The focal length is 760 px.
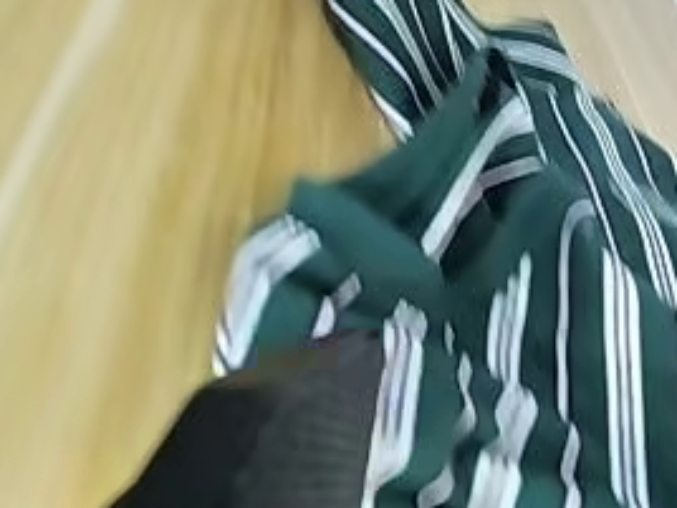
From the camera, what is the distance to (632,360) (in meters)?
0.246

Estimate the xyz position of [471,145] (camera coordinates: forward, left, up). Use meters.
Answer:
(0.277, -0.048, 0.040)

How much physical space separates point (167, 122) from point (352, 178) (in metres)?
0.058

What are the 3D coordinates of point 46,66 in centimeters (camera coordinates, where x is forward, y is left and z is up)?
(24.4, 8.3, 5.4)

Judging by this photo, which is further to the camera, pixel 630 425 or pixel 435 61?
pixel 435 61

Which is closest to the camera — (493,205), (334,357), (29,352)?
(334,357)

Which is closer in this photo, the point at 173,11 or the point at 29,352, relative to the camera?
the point at 29,352

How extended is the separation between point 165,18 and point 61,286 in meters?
0.122

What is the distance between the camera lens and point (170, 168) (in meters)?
0.240

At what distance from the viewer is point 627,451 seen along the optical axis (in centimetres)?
22.1

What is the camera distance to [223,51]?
0.942 ft

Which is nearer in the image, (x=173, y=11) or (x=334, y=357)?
(x=334, y=357)

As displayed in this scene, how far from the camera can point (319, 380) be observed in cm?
8.3

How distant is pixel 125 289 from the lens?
0.677ft

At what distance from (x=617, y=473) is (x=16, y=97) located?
201 millimetres

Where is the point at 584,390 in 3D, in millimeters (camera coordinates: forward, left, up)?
(233, -78, -43)

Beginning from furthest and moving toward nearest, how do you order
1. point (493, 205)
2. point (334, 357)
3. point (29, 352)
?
point (493, 205), point (29, 352), point (334, 357)

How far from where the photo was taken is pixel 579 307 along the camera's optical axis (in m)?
0.251

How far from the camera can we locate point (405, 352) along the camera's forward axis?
0.702ft

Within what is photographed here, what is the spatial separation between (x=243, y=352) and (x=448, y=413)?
0.186 feet

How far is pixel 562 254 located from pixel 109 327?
0.149 metres

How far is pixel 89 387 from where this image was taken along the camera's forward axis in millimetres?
186

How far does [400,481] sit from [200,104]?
0.142 meters
